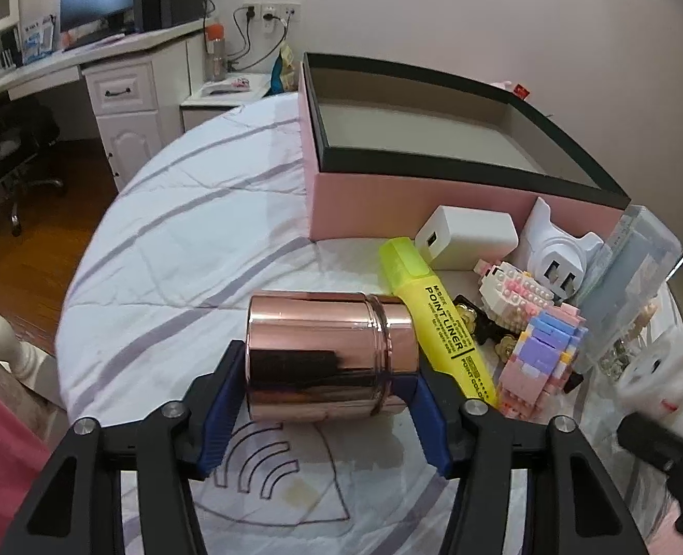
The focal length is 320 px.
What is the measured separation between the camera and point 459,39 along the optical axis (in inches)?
39.44

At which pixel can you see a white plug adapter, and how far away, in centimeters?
[556, 255], 14.4 centimeters

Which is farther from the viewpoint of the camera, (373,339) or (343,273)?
(343,273)

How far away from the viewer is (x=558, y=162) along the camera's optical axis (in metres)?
0.277

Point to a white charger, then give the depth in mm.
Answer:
(468,237), 157 mm

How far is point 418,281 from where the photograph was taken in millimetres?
152

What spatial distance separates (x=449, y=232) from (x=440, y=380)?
0.086 metres

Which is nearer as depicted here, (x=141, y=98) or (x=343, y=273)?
(x=343, y=273)

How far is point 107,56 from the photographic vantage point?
0.614 metres

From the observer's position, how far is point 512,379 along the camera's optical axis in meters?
0.105

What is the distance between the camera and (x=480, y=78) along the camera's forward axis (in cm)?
112.7

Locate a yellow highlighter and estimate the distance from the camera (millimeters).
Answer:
(437, 317), 142 millimeters

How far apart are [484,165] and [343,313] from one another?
0.121 metres

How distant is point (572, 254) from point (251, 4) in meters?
1.436

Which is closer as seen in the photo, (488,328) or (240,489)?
(240,489)

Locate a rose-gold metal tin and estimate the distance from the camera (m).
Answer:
(328, 348), 0.095 m

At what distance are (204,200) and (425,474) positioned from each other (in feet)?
0.629

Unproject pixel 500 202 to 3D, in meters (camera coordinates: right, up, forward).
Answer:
(0.098, 0.044, 0.174)

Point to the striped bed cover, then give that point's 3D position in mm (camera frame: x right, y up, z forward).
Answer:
(173,260), at (-88, 8, 151)

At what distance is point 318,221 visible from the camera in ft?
0.561

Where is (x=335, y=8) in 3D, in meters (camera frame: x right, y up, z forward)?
(-0.005, 1.079, 0.945)

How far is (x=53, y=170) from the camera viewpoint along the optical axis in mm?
1232
